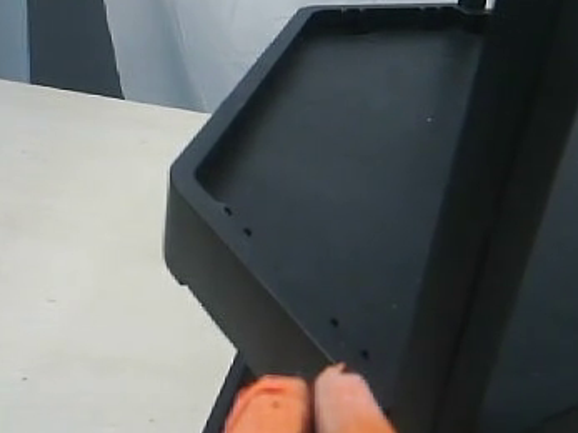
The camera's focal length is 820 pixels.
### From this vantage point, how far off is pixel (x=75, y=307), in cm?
44.6 centimetres, roughly.

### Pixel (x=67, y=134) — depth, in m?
Close to 0.625 metres.

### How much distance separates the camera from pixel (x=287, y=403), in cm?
Roughly 10.2 centimetres from the viewpoint.

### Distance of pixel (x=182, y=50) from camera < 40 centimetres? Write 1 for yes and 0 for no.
0

